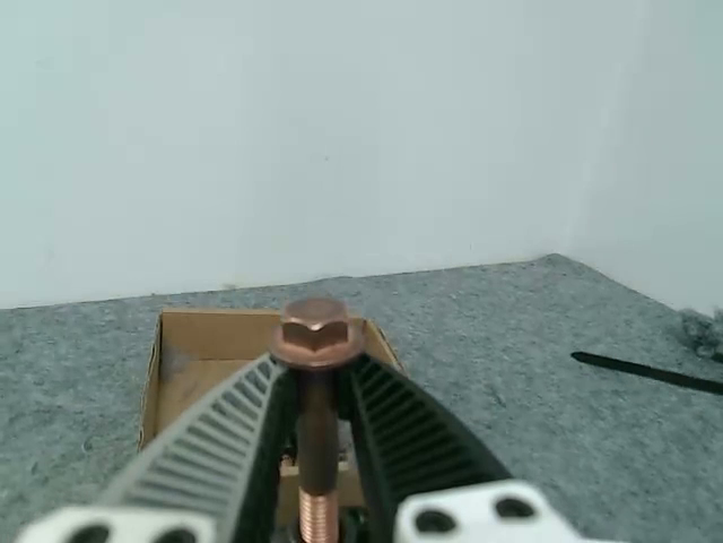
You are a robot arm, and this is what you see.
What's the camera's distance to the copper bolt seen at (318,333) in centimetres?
10.6
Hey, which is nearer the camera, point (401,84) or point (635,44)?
point (401,84)
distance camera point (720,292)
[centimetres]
61.0
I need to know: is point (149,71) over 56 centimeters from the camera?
No
